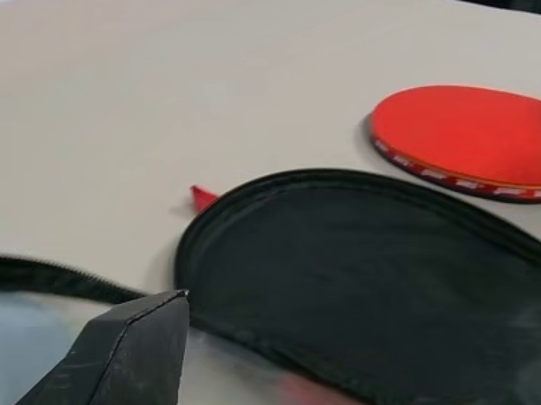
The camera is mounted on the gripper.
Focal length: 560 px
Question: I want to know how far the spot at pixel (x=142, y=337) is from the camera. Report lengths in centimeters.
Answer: 8.2

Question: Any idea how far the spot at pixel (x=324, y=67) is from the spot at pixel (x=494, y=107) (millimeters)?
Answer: 149

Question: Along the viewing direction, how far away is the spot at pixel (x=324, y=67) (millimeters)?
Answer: 478

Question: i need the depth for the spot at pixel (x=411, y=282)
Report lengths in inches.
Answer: 10.1

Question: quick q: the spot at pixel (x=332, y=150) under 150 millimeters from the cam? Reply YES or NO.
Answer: NO

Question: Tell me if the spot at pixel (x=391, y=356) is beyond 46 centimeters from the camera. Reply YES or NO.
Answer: NO

